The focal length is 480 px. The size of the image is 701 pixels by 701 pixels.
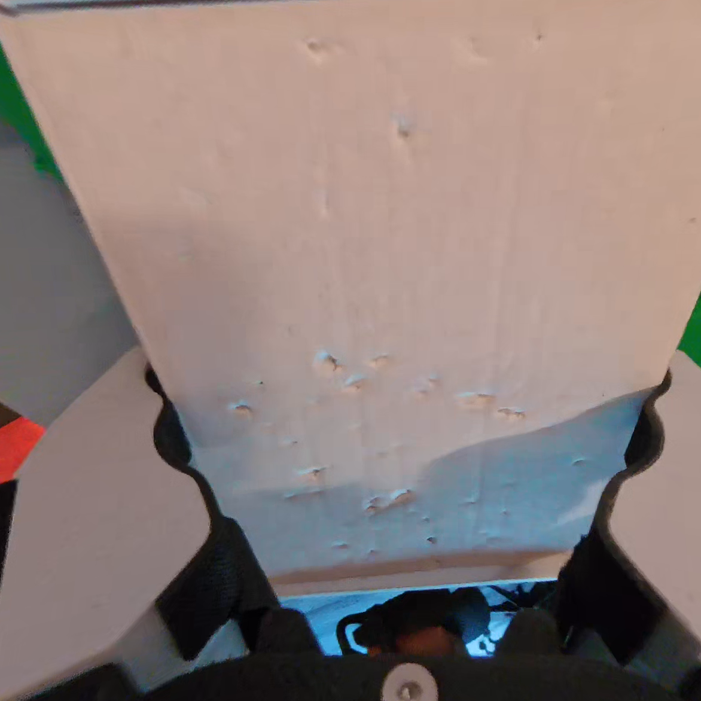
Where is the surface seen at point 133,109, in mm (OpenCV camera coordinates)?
(-28, -32, 71)

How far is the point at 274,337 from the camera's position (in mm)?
92

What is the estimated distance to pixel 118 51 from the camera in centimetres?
6.6

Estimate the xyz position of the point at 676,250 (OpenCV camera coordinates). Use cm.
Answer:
(5.8, -1.7, 7.8)

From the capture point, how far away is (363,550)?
133 mm

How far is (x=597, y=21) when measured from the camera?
0.06 metres

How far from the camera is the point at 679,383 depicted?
0.10m

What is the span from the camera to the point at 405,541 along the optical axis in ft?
0.43

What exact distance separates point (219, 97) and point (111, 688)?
0.07m

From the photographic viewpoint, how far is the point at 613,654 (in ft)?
0.21

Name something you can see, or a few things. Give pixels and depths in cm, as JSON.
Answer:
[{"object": "closed white mailer box", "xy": [395, 223], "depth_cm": 7.8}]

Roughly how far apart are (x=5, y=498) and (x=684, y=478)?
0.11 meters

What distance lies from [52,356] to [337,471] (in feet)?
0.65

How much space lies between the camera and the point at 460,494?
11.8 cm
